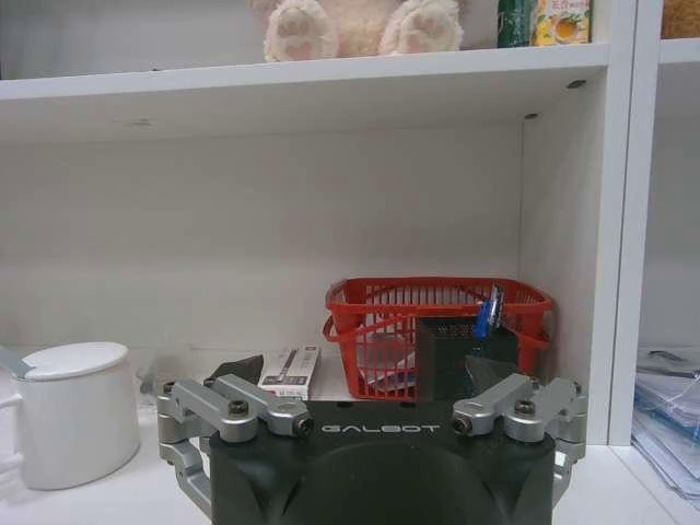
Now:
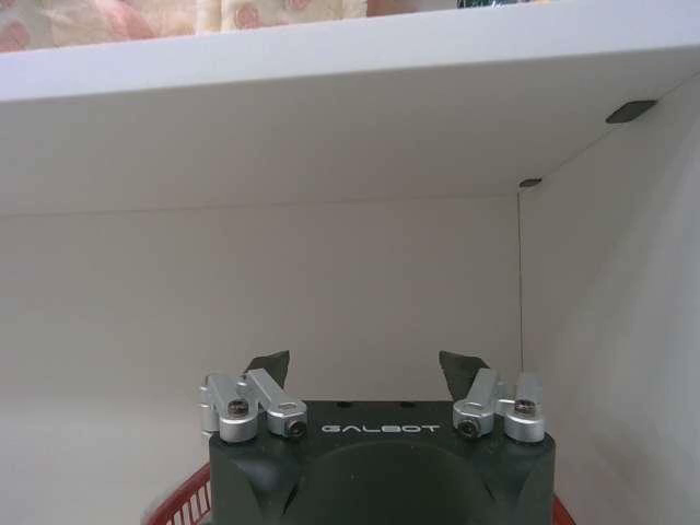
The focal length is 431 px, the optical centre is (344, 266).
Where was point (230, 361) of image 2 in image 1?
[341, 229]
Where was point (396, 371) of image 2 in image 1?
[445, 232]
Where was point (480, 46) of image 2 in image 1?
[516, 63]
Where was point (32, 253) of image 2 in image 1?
[206, 162]
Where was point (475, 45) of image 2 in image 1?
[514, 62]
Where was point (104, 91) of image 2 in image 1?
[360, 76]
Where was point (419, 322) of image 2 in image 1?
[460, 202]
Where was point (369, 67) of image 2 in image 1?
[473, 69]
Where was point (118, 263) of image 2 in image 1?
[266, 168]
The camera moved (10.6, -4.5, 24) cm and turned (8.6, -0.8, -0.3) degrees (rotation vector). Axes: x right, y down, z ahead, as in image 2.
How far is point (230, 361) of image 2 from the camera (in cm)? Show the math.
In image 1: (341, 229)
Lens distortion: small
Without the rotation = (341, 229) rotated by (-8.6, 0.8, 0.3) degrees = (347, 294)
Disparity in x = 347 - 230 = 117 px
Pixels from centre = 347 - 344 = 3 px
Depth = (focal length · move right - pixels from centre · move ahead) / disparity = (431 · 10.6 - 3 · 24) / 117 = (4568.6 - 72) / 117 = 4496.6 / 117 = 38.4 cm
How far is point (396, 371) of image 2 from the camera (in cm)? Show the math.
In image 1: (445, 232)
Lens distortion: small
Without the rotation = (445, 232) rotated by (-8.6, 0.8, 0.3) degrees = (451, 297)
Disparity in y = 297 - 371 = -74 px
Pixels from centre = 297 - 266 = 31 px
Depth = (focal length · move down - pixels from centre · move ahead) / disparity = (431 · (-4.5) - 31 · 24) / (-74) = (-1939.5 - 744) / (-74) = -2683.5 / (-74) = 36.3 cm
